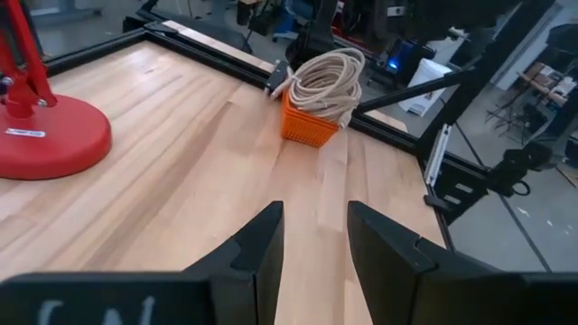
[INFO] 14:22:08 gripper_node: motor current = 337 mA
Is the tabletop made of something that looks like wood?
Yes, it looks like wood.
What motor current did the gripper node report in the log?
The log reported a motor current of 337 mA.
Depth comparison between the orange basket @ <305, 128> and the spot at pixel <508, 255>: which is farther?
spot at pixel <508, 255>
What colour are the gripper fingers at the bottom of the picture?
Black
checking depth order, the spot at pixel <126, 24> or the spot at pixel <341, 171> nearer the camera?
spot at pixel <341, 171>
Which one's nearer, the spot at pixel <388, 84> or the spot at pixel <172, 220>?
spot at pixel <172, 220>
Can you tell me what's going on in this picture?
A black gripper is held over a light wooden tabletop with a coil of pale cord in an orange basket, a red round base at the left, and a cluttered room behind.
